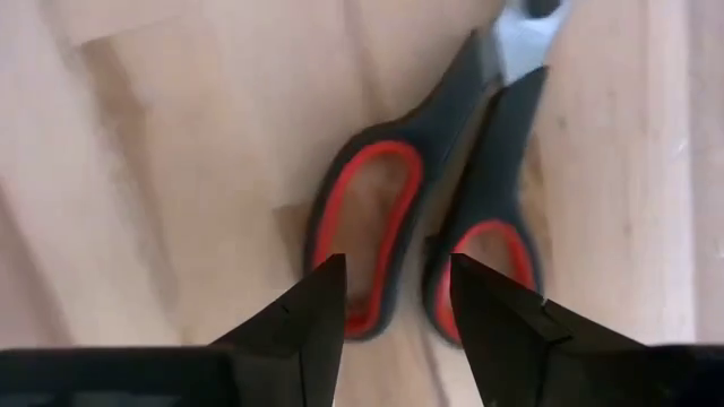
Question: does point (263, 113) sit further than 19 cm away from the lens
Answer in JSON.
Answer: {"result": false}

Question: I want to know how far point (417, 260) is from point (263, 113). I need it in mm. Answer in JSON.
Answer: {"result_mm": 69}

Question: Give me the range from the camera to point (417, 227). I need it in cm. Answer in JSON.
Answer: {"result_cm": 12.0}

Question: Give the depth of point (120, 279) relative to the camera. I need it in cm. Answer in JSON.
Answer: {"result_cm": 12.9}

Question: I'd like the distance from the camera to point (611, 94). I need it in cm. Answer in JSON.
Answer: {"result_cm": 10.8}

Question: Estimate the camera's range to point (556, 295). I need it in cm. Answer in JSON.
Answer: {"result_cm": 12.4}

